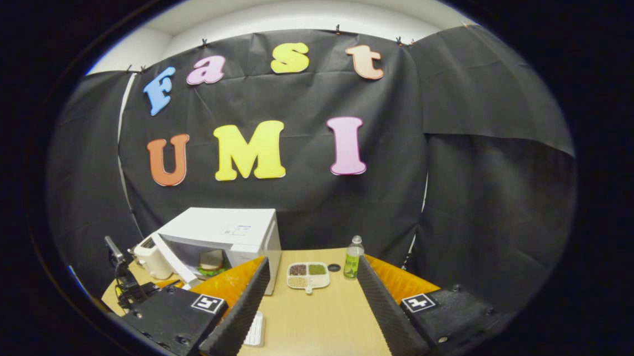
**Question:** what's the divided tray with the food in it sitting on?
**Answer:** the wooden table

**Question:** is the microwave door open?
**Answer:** Yes, the microwave door is open.

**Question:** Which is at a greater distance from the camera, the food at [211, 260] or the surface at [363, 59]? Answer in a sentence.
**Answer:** Of the food at [211, 260] and the surface at [363, 59], the more remote from the camera is the surface at [363, 59].

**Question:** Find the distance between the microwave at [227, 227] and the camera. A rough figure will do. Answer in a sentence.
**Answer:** Measured from the camera, the microwave at [227, 227] is 54 cm away.

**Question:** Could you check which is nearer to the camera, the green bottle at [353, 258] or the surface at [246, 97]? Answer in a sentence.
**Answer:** When the green bottle at [353, 258] and the surface at [246, 97] are compared by distance to the camera, the closer is the green bottle at [353, 258].

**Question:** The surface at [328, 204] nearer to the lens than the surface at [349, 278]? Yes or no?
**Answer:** no

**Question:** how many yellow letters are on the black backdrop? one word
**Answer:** Two

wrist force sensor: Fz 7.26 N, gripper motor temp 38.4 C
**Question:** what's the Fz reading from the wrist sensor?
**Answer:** 7.26 N

